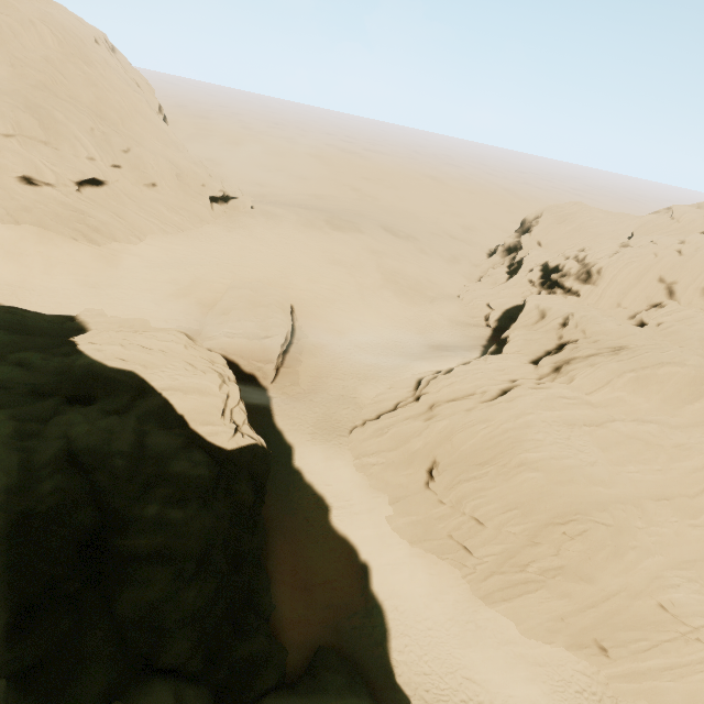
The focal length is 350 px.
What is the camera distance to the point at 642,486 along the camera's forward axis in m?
22.2

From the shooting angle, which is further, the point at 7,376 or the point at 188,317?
the point at 188,317

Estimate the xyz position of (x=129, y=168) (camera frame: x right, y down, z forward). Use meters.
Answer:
(-26.64, -21.90, 42.09)

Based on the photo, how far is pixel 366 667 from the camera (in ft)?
66.9

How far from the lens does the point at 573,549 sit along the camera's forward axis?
2058 cm

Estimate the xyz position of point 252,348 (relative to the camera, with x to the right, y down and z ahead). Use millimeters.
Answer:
(-9121, -353, 32250)

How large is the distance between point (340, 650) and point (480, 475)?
520 inches

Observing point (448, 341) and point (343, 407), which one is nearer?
point (343, 407)

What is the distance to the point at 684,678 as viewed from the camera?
21.7 meters

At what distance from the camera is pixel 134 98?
4272 centimetres

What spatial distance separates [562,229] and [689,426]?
48179 mm

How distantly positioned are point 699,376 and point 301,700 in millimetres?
31160

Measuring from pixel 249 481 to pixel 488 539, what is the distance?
50.9ft

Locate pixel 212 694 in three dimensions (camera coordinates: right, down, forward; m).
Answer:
(-5.90, 14.53, 14.93)

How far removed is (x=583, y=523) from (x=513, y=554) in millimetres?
4751

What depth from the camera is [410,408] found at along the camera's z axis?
29.4m

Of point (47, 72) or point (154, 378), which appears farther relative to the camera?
point (47, 72)

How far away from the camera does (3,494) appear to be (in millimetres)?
11867

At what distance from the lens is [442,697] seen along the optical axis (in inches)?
796

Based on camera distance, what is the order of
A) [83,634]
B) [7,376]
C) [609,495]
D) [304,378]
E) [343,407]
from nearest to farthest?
[83,634], [7,376], [609,495], [343,407], [304,378]

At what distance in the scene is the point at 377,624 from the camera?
877 inches

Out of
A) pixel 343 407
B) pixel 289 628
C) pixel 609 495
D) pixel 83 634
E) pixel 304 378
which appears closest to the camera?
pixel 83 634

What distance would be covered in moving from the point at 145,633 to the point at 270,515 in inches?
389
